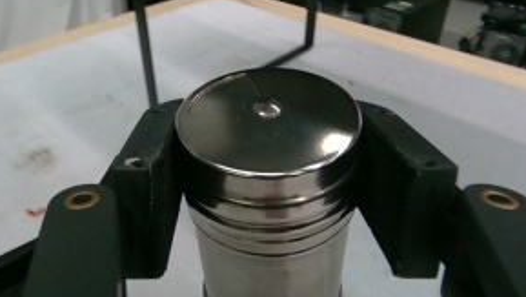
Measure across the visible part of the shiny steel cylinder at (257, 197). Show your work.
Real size ≈ 3.4 cm
Edge pixels: (186, 197), (352, 197)
Apparent size = 352 − 186 = 166 px
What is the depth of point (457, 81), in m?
0.356
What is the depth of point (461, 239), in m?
0.065
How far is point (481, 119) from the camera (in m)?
0.305
